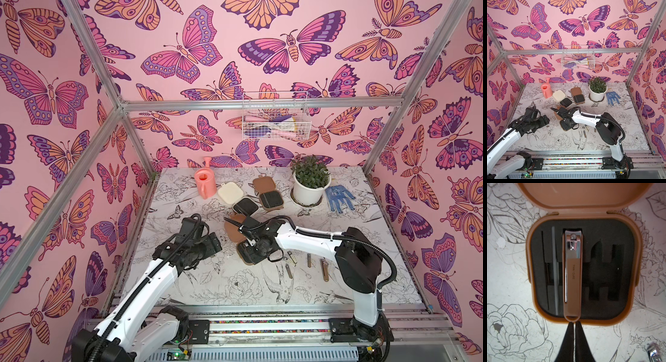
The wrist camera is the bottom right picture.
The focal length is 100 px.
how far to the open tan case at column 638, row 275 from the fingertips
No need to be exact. 78 mm
